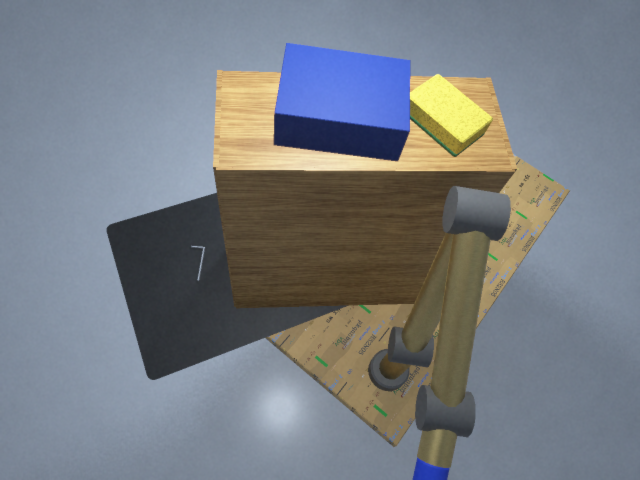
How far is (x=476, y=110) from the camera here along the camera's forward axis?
0.68m

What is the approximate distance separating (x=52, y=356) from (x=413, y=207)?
147.0cm

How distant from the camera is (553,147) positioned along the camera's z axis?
7.687ft

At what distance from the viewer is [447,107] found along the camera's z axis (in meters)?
0.68

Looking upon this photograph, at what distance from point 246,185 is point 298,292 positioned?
15.94 inches

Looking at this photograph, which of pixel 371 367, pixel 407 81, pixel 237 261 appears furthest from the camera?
pixel 371 367

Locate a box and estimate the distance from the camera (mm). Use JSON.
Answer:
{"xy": [343, 102], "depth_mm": 628}

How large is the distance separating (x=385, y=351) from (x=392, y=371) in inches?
3.16

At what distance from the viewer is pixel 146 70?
231.8 cm

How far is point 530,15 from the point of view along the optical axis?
2765 millimetres

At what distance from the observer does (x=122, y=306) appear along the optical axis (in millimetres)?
1802

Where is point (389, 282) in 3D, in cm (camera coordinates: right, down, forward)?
(13.9, 8.5, 101.6)

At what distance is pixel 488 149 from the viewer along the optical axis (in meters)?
0.70

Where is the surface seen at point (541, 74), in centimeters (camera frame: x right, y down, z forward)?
(111.9, -83.6, 255.9)

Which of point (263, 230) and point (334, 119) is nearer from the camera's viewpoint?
point (334, 119)

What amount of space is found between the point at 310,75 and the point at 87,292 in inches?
58.36

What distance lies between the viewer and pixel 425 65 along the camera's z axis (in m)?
2.51

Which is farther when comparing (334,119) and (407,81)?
(407,81)
